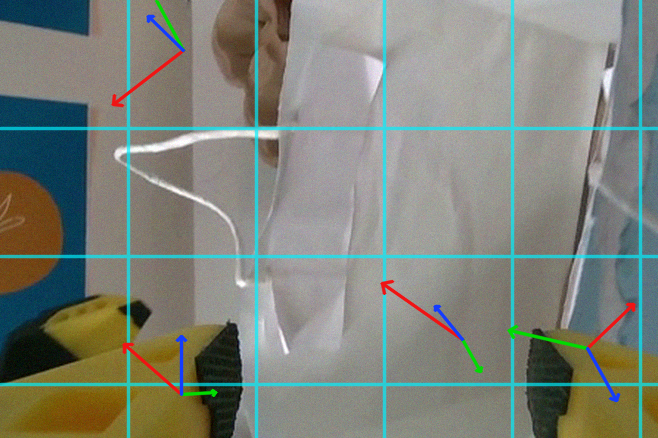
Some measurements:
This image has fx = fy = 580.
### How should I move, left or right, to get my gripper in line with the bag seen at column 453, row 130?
right

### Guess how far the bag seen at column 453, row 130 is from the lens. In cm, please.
28.7 cm

